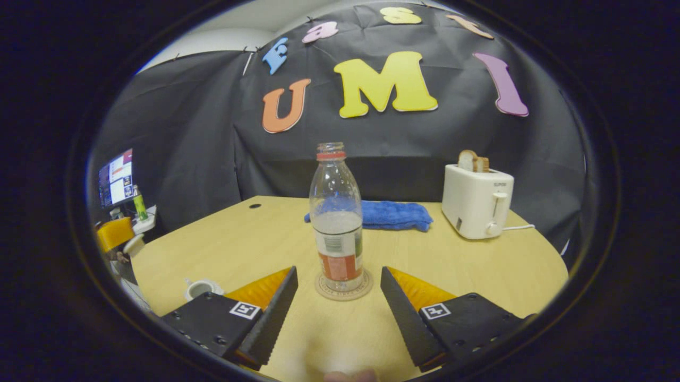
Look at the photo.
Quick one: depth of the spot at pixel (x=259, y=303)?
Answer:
7.6 centimeters
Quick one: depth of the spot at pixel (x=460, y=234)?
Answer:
34.0 centimeters
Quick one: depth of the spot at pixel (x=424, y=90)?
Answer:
44.7 centimeters
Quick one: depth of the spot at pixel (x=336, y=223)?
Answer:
19.4 centimeters
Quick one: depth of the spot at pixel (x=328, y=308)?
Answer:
20.0 centimeters
